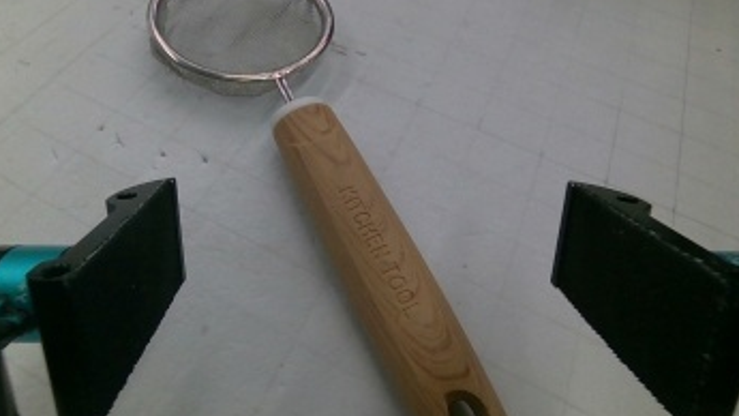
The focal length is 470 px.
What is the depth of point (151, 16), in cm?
17.7
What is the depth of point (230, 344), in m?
0.126
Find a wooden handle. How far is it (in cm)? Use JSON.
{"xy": [423, 346], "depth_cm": 11.4}
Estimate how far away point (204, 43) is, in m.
0.190
